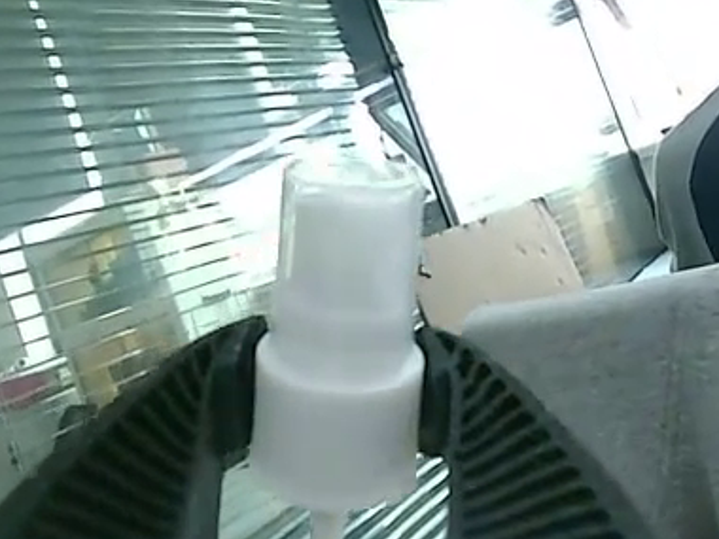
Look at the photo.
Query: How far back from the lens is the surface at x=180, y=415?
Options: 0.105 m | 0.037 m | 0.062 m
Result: 0.105 m
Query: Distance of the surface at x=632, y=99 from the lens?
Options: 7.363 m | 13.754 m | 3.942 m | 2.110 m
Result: 2.110 m
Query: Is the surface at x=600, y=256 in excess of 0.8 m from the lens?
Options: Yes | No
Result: Yes
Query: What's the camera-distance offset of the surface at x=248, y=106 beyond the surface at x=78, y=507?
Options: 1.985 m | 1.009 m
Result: 1.009 m
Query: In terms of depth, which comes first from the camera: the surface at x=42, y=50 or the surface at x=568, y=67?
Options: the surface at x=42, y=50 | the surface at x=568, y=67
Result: the surface at x=42, y=50
